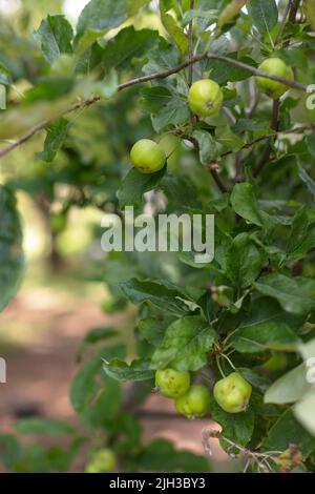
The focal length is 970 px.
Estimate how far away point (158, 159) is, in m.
1.022
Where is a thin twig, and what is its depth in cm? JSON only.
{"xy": [269, 146], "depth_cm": 115.4}
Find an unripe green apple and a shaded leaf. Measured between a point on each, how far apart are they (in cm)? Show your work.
Unripe green apple: pixel (274, 70), depth ≈ 98.4 cm
Shaded leaf: pixel (185, 345), depth ≈ 95.6 cm
Difference in the image plane ≈ 28.9 cm
Depth difference = 98.4 - 95.6 = 2.8 cm
Total distance = √(difference in the image plane² + depth difference²) = √(28.9² + 2.8²) = 29.0 cm
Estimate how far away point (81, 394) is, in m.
1.644
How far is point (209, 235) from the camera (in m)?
1.042
